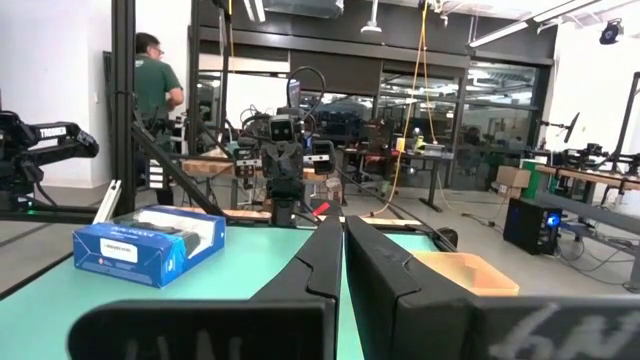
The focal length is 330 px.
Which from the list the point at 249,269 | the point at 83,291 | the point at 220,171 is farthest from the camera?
the point at 220,171

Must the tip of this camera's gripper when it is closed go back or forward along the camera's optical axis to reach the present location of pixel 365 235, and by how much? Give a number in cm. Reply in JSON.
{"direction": "back", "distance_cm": 2.3}

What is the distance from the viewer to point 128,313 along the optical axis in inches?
1.34

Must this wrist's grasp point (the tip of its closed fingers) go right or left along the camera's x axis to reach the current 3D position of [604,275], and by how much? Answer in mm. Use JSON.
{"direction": "right", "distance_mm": 2389}

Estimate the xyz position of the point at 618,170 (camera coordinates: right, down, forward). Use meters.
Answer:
(2.719, -0.053, 2.877)

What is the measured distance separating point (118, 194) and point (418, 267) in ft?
2.535

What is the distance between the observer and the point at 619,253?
301.0cm

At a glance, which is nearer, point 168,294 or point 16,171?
point 168,294

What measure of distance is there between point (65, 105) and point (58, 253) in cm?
381.0

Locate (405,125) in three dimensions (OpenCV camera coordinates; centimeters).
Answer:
(130.0, -75.1, 475.6)

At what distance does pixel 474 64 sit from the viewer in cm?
467.5

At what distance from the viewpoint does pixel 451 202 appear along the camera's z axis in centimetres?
482.6

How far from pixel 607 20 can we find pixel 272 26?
4251 mm

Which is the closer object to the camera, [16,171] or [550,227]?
[16,171]

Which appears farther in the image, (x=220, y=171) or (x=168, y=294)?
(x=220, y=171)

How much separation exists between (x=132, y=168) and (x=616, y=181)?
131.71 inches

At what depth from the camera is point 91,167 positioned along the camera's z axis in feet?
12.103

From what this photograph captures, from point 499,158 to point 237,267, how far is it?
17.312 feet

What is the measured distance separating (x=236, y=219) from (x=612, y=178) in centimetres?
315.2

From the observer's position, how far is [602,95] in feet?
12.575

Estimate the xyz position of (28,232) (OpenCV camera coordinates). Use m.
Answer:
(-0.591, 0.115, 0.654)

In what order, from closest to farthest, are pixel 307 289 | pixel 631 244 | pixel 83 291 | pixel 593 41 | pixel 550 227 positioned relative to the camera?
pixel 307 289 < pixel 83 291 < pixel 631 244 < pixel 550 227 < pixel 593 41

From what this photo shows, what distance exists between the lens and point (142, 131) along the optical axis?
2.333ft

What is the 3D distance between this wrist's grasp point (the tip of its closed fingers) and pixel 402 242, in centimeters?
67.8

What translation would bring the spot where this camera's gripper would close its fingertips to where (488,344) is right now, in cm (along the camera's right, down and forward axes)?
(0.8, 0.0, -7.5)

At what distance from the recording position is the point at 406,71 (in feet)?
15.288

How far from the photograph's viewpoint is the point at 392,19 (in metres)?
4.512
